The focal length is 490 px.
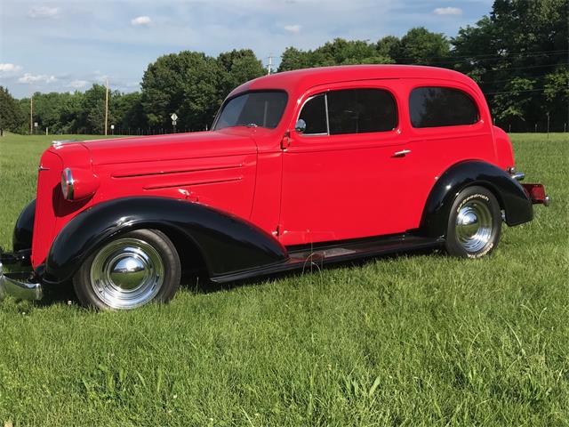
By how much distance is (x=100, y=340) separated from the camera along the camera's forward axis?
10.1ft

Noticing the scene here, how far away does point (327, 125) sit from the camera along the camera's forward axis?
4426 millimetres

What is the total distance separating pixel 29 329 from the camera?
3.25 m

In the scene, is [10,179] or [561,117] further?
[561,117]

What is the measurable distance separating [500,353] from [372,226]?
2.06m

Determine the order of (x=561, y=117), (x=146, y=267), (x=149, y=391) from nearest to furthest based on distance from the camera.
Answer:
(x=149, y=391) < (x=146, y=267) < (x=561, y=117)

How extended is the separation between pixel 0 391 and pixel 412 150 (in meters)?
3.78

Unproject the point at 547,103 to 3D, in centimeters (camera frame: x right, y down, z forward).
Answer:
(3007, -1257, 5650)

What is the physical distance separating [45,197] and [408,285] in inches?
116

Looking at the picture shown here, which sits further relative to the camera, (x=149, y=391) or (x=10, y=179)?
(x=10, y=179)

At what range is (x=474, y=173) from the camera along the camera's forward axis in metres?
4.85

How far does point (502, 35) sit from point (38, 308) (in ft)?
236

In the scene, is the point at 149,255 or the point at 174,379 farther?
the point at 149,255

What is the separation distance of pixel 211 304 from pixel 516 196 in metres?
3.33

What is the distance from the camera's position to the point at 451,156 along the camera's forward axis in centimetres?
495

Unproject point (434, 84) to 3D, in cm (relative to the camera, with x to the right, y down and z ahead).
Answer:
(151, -130, 497)

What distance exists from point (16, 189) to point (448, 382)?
9875mm

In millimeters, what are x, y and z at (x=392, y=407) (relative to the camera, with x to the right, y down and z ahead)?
(513, 923, 2346)

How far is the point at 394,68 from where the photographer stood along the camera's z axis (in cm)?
489

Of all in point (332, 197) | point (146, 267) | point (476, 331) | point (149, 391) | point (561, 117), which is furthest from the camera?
point (561, 117)

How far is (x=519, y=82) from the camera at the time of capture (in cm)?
5806

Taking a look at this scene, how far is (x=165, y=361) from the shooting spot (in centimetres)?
277

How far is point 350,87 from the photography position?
4527 mm
